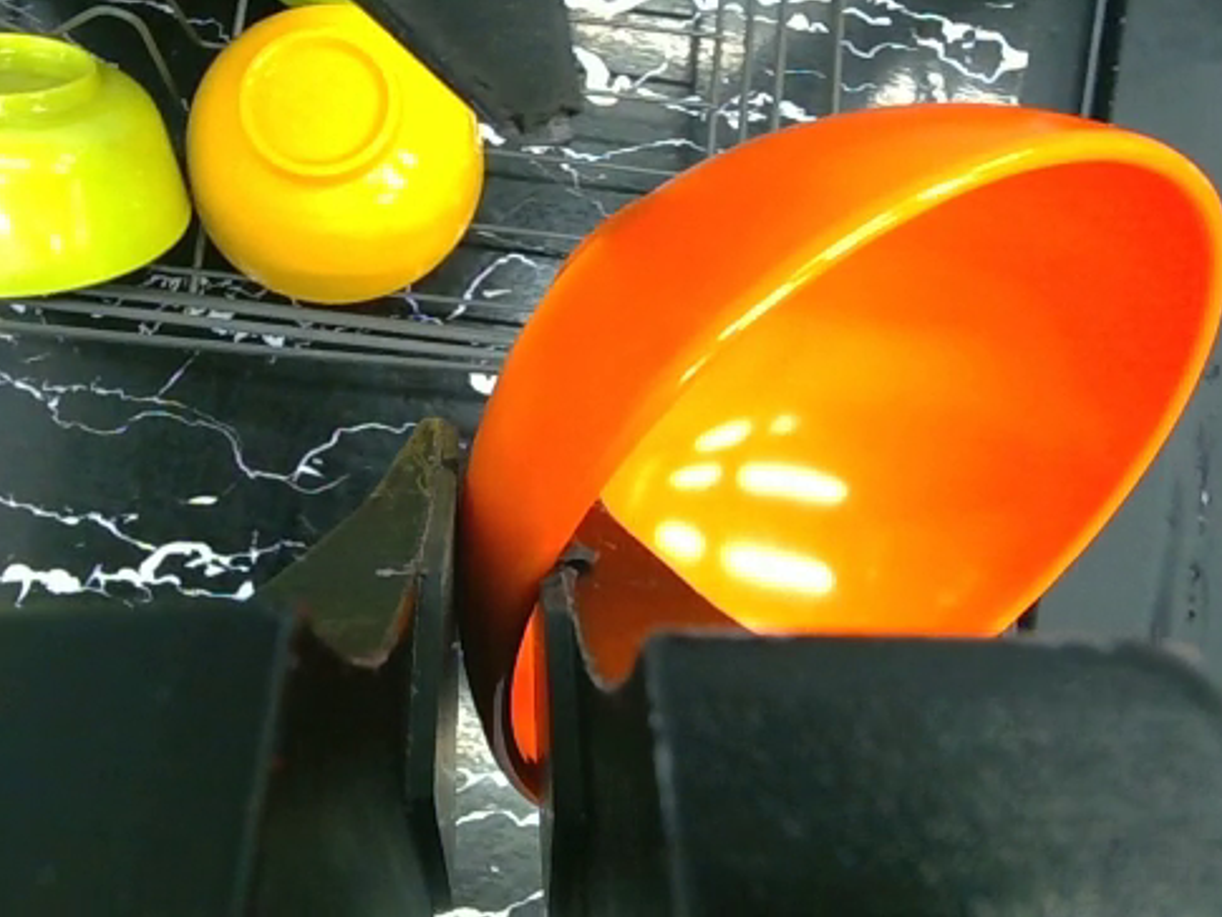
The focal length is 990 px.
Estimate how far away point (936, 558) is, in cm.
16.8
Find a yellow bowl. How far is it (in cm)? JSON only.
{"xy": [338, 170], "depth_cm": 32.1}
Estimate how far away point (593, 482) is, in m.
0.091
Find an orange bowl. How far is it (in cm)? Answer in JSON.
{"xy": [862, 371], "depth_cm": 16.5}
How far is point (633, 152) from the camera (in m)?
0.411
